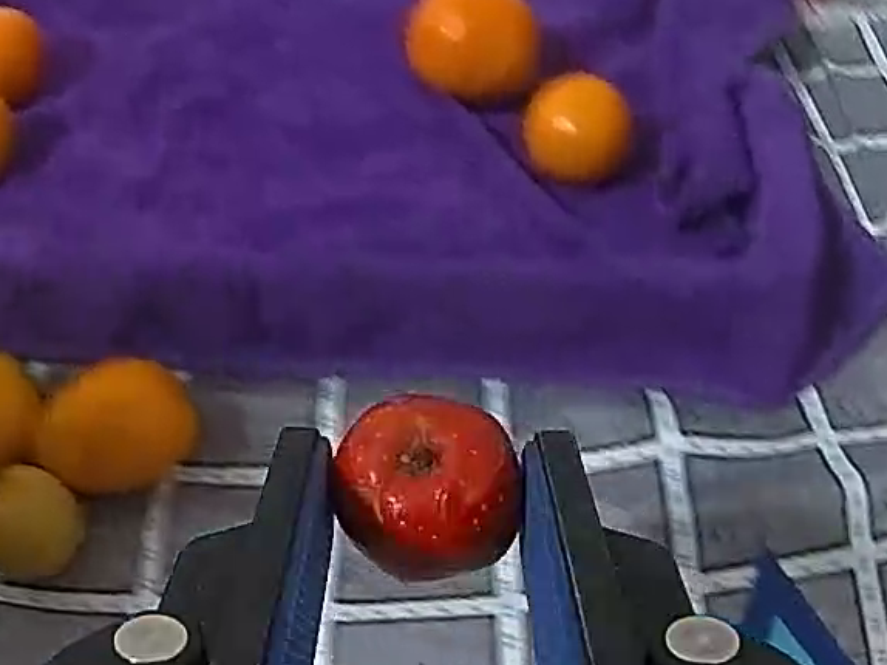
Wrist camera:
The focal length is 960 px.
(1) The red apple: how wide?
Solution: 2.1 cm
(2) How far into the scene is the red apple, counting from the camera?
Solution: 10.3 cm
